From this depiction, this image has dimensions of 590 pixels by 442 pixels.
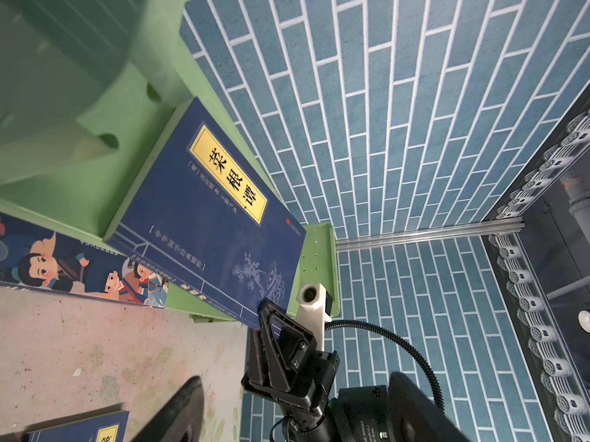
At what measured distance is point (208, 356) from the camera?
634 mm

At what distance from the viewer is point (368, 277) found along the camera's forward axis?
0.89m

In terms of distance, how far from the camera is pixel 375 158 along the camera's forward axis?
1.975 ft

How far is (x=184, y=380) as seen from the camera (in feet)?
1.77

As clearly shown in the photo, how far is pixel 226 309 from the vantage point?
0.638ft

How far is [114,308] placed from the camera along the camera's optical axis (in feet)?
1.36

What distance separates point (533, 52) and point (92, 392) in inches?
32.89

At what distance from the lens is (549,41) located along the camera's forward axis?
1.289ft

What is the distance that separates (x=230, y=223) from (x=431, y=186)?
64.2 cm

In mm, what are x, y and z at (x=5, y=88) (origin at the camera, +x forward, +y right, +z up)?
(85, -95, 41)

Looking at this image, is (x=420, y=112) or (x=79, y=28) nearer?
(x=79, y=28)

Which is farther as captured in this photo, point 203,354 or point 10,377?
point 203,354

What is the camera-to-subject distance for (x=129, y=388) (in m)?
0.42

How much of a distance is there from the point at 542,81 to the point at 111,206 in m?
0.64

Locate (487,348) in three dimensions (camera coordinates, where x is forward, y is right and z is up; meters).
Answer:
(0.692, 0.560, -0.346)

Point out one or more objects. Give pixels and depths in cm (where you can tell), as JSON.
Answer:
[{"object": "shelf", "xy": [125, 122]}, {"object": "navy book", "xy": [211, 214], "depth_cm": 19.4}]

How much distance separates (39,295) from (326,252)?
0.47 metres

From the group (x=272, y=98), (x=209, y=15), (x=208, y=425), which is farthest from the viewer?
(x=208, y=425)
